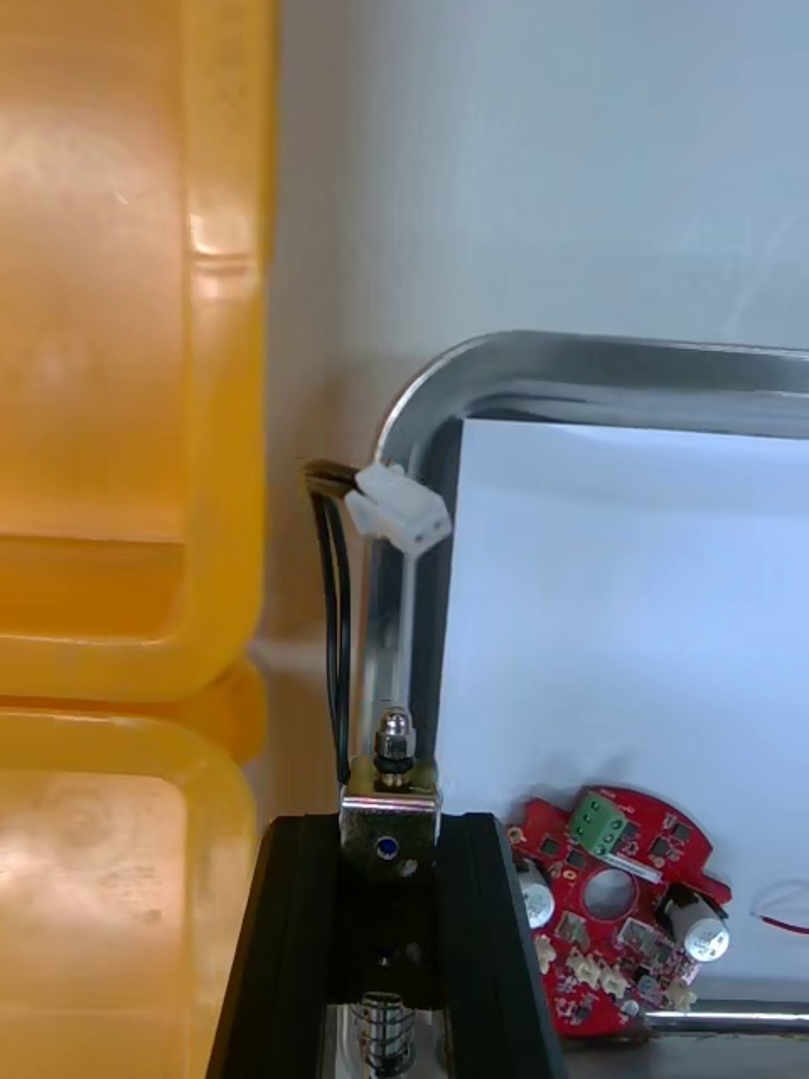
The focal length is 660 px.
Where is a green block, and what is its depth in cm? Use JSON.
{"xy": [594, 821], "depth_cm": 21.7}
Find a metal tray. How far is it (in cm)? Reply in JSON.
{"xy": [405, 616], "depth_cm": 18.5}
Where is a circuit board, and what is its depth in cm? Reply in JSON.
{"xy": [590, 975], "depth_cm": 22.9}
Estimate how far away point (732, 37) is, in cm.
18.5
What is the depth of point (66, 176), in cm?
18.4
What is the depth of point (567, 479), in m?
0.205
